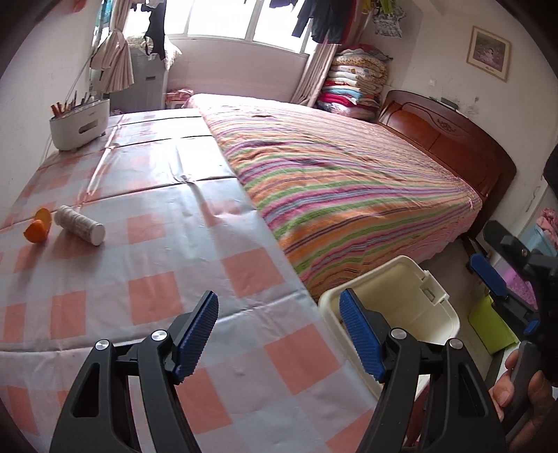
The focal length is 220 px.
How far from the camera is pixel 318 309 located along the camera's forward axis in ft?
0.730

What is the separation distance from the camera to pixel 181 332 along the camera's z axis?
0.076 metres

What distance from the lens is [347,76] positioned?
77.14 inches

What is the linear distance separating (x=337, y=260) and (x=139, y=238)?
32.6 centimetres

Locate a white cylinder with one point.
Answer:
(80,225)

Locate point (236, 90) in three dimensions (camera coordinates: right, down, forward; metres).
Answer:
(-0.516, -1.814, 2.157)

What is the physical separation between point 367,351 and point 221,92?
280.9 centimetres

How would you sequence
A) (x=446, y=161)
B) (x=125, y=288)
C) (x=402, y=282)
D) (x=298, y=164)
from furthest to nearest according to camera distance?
(x=446, y=161) → (x=298, y=164) → (x=402, y=282) → (x=125, y=288)

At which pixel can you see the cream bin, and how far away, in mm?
(429, 303), 289 mm

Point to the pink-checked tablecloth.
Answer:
[157,209]

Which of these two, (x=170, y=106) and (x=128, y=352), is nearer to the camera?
(x=128, y=352)

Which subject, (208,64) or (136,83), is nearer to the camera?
(136,83)

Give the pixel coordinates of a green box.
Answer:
(488, 324)

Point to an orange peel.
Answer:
(37, 228)

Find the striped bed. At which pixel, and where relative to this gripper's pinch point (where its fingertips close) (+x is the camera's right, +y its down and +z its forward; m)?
(349, 181), offset (0.164, -0.164, 0.339)

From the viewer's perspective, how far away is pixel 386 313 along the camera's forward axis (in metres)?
0.357

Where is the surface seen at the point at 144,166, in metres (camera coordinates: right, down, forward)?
(-0.275, -0.146, 0.359)

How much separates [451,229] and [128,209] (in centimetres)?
130.4

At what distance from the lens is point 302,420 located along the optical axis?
133 mm

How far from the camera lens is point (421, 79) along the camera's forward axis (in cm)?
149.0

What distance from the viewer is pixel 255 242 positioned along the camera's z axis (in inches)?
10.87

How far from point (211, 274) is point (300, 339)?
11.6 cm

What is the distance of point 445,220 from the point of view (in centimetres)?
70.2
